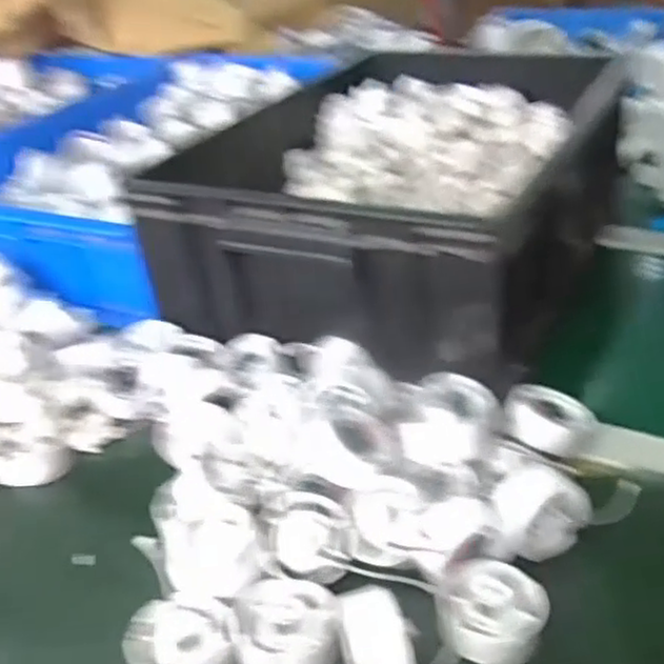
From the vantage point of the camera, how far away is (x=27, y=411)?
2.005ft

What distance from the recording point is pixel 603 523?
0.497m

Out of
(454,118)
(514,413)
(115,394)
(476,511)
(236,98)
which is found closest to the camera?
(476,511)

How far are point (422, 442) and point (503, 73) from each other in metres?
0.541

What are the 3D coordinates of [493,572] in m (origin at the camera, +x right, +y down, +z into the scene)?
(0.093, 0.139, 0.429)

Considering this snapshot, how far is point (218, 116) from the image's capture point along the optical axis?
1122 mm

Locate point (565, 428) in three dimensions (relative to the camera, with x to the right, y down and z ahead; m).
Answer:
(0.165, 0.068, 0.522)

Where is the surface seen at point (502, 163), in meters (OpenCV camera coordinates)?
(0.198, -0.195, 0.866)

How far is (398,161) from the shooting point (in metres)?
0.861

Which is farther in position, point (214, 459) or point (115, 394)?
point (115, 394)

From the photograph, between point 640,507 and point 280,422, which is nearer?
point 640,507

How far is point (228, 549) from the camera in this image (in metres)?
0.463

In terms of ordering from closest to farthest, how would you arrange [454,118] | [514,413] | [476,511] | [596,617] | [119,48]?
[476,511] < [596,617] < [514,413] < [454,118] < [119,48]

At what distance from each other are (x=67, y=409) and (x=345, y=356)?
0.778 ft

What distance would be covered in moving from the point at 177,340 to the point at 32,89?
31.66 inches

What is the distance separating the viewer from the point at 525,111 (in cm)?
84.6

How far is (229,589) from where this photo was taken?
0.452 metres

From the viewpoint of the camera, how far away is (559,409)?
1.771ft

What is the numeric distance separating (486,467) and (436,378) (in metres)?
0.096

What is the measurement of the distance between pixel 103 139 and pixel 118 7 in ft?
1.400

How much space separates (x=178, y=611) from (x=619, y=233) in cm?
62.3

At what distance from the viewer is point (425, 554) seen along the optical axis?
0.445 meters

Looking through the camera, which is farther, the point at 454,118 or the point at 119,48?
the point at 119,48
